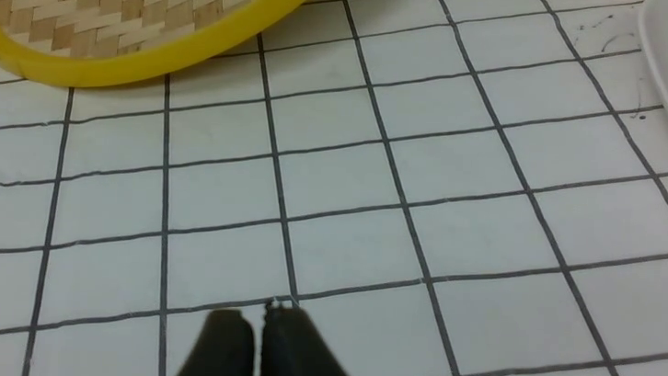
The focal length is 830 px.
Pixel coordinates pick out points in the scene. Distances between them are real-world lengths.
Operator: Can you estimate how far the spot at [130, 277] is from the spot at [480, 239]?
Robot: 5.2 inches.
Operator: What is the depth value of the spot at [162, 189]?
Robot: 13.4 inches.
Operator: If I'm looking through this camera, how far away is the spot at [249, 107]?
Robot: 14.9 inches.
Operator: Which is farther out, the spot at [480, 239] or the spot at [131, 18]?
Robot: The spot at [131, 18].
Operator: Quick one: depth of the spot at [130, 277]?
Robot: 12.0 inches.
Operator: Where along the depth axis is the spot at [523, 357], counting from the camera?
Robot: 11.2 inches.
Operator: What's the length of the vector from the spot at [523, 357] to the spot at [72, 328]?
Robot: 6.1 inches.
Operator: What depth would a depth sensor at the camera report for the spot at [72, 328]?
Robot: 11.4 inches.
